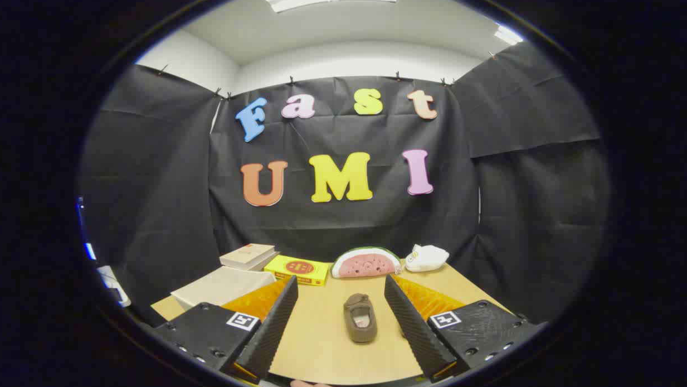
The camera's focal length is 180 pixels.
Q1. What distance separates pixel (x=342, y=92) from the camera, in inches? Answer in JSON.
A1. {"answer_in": 42.0}

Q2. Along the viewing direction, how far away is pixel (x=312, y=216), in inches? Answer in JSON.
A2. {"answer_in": 40.9}

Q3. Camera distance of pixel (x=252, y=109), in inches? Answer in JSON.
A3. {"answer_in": 43.6}

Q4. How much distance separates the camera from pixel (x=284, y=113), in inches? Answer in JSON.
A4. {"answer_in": 42.4}

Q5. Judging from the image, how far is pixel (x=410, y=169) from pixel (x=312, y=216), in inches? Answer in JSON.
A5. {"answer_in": 26.0}

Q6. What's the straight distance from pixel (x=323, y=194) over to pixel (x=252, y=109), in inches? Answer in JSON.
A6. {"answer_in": 37.9}

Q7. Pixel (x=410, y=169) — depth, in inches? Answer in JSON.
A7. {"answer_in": 39.5}

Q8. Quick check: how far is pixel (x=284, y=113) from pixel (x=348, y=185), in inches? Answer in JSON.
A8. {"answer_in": 28.6}

